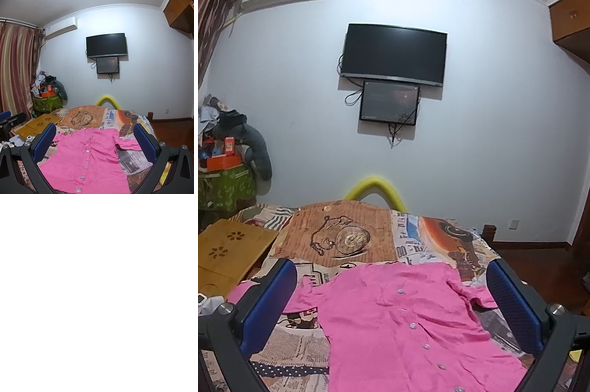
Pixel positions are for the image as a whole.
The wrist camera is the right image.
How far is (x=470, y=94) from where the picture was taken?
1.539 meters

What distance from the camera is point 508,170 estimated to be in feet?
5.654

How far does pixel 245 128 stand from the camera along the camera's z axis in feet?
4.383

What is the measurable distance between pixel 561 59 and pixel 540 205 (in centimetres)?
144.8

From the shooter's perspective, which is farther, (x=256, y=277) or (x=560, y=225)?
(x=560, y=225)

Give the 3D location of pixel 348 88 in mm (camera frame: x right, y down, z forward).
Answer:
(-328, -785, 1506)

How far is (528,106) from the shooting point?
5.134 feet

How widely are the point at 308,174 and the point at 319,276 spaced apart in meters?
1.214

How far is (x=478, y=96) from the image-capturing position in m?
1.544

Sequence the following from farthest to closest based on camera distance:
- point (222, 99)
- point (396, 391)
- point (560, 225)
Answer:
point (560, 225), point (222, 99), point (396, 391)

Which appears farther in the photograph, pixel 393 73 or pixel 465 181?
pixel 465 181

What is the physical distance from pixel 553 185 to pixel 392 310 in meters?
2.047

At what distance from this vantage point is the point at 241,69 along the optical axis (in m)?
1.385

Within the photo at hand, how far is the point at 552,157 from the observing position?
1694 mm

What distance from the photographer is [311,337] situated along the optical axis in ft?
1.146

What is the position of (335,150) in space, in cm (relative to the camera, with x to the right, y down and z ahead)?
(-43.3, -33.7, 163.7)

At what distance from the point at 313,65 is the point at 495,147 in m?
1.548
